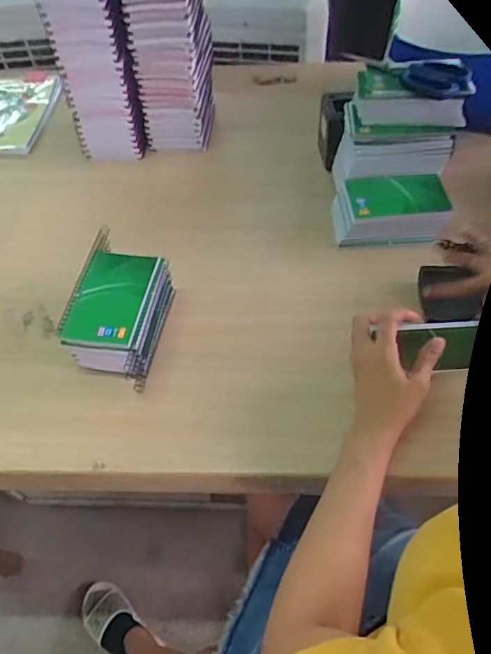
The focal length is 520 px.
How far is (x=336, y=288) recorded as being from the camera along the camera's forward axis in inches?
28.65

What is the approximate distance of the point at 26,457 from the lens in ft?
1.928

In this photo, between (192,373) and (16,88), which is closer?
(192,373)

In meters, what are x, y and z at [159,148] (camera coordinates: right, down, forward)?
(-0.155, -0.322, 0.937)

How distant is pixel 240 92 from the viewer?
1.108 metres

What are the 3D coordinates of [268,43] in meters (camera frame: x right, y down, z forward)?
(0.052, -0.627, 1.152)

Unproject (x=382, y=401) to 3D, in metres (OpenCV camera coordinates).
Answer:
(0.143, 0.078, 0.545)

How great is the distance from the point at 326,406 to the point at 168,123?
1.910 ft

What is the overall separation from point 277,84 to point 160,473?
34.65 inches

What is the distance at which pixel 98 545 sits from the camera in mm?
1503

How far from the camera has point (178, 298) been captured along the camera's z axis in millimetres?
724

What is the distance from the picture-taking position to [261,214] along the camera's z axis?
0.846 meters

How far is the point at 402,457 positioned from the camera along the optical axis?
56.1 centimetres

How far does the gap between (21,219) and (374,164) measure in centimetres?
56.7

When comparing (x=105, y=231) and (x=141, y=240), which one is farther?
(x=141, y=240)

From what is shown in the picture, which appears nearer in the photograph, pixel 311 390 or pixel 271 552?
pixel 311 390

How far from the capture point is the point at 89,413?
2.025 ft

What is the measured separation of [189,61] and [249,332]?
45.8 cm

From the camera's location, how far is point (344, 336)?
66.7cm

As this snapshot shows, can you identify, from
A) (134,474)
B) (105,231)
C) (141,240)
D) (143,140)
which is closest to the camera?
(134,474)

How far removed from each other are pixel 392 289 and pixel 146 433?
383 millimetres

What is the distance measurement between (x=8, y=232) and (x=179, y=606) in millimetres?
1093

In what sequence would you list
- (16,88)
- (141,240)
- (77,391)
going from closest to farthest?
(77,391), (141,240), (16,88)
